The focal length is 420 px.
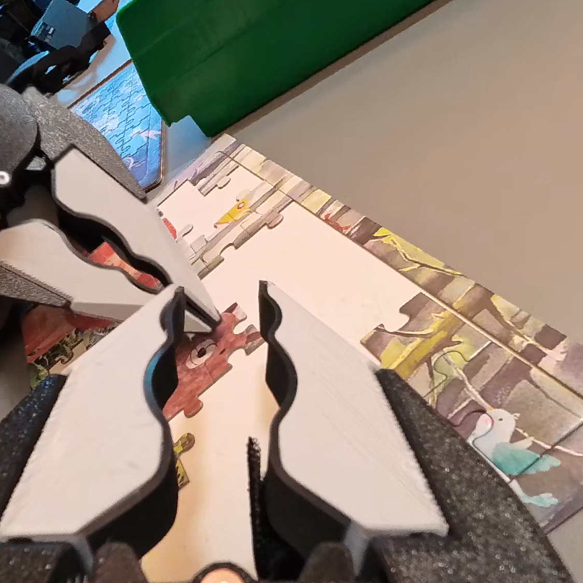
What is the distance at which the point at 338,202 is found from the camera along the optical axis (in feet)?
0.76

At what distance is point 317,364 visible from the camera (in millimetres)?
97

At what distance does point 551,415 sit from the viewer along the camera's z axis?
0.14 metres

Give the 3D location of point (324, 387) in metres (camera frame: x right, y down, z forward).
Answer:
(0.006, 0.021, 0.090)

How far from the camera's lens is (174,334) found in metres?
0.12

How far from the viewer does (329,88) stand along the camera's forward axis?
302 mm

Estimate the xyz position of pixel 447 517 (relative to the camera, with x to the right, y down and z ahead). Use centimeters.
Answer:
(2.3, 3.5, 6.6)

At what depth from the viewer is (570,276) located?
0.16 metres

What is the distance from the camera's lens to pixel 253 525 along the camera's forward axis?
0.15 meters

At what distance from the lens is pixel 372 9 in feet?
0.98

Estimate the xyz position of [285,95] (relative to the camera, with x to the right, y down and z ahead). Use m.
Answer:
(-0.010, -0.141, 0.323)

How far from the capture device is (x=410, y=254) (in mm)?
193

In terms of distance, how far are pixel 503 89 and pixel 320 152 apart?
92 mm
